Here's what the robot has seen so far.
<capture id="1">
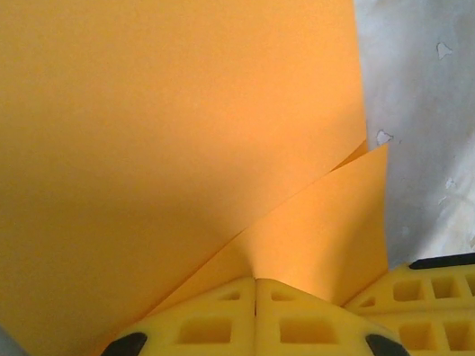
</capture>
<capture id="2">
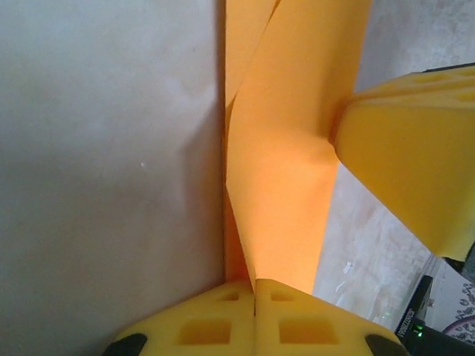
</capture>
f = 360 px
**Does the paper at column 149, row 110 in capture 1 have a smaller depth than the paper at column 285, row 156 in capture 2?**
yes

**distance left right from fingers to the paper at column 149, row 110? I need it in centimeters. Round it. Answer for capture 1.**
left 2

